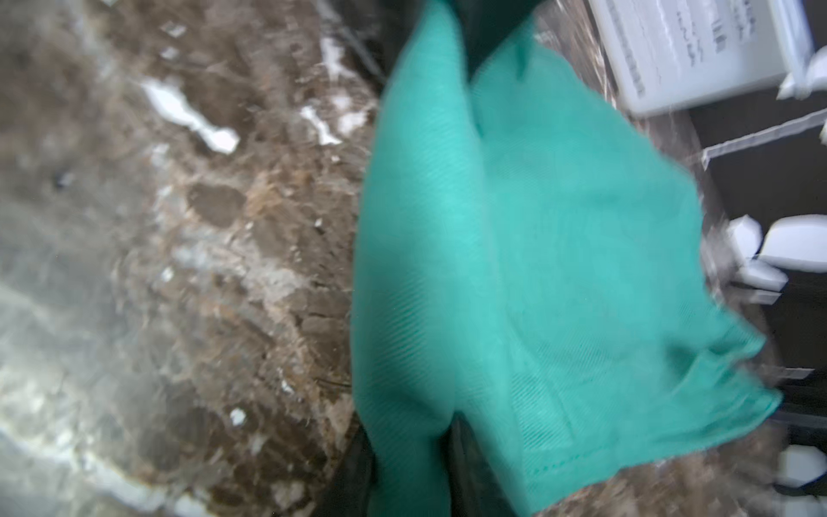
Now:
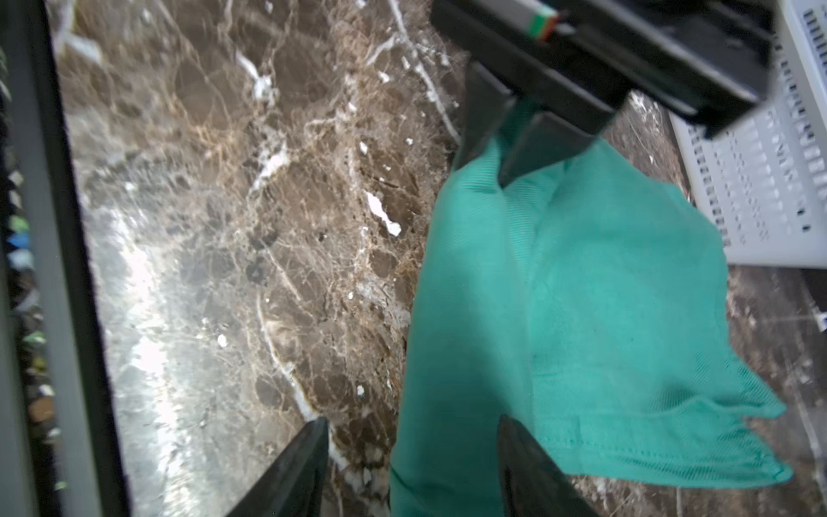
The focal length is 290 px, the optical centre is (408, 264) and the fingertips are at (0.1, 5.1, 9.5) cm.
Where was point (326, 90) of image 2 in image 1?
out of view
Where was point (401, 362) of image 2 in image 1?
[298, 347]
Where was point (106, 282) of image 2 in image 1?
out of view
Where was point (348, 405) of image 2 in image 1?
[221, 448]
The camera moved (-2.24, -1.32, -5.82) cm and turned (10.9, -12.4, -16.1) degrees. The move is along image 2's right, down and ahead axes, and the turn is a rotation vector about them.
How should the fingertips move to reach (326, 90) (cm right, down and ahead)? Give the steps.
Same point in image 1: out of view, so can't triangulate
Depth by eye ≈ 18.0 cm
Right of the camera ≈ -5.1 cm
Down from the camera ≈ -10.1 cm
From the fingertips = (right, down, depth) - fingertips = (-5.1, -10.1, 18.0) - (0.1, 5.1, 9.5) = (-5.2, -15.2, 8.5) cm
Would the fingertips close on that exact spot? no
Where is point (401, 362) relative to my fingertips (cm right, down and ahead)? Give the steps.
Same point in image 1: (298, 347)
Lens distortion: small
Without the rotation = (298, 347) rotated by (-10.9, 12.4, 16.1) degrees = (334, 376)
Disparity in x = 334 - 401 = -67 px
Pixels from centre = 334 - 408 = -74 px
Depth = (focal length · move right - pixels from centre · move ahead) / disparity = (290 · (-2.24) - (-74) · (-5.82)) / (-67) = (-649.6 - 430.68) / (-67) = -1080.28 / (-67) = 16.1 cm
Right of the camera ≈ -0.4 cm
Down from the camera ≈ 5.1 cm
From the fingertips = (right, down, depth) - fingertips = (-0.4, 5.1, 16.1) - (0.1, 5.1, 9.5) = (-0.5, 0.0, 6.6) cm
Would the fingertips close on that exact spot? no
